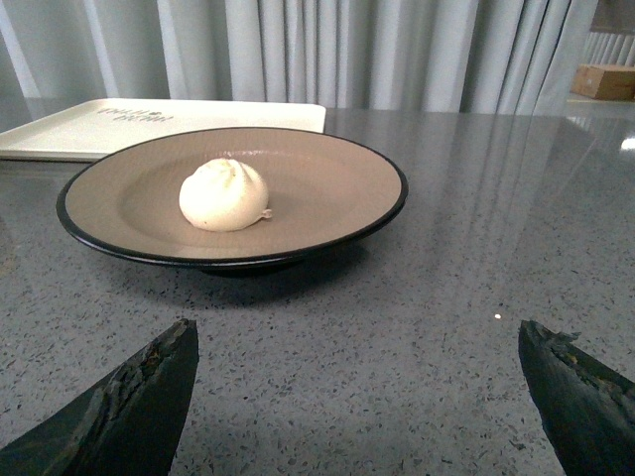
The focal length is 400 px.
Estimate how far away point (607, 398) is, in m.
0.072
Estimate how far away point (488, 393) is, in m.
0.175
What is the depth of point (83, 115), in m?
0.611
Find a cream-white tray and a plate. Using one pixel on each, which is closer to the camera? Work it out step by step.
Cream-white tray: at (93, 129), depth ≈ 54.6 cm
Plate: at (335, 190), depth ≈ 29.8 cm
Comparison: 29.8 < 54.6
Closer: plate
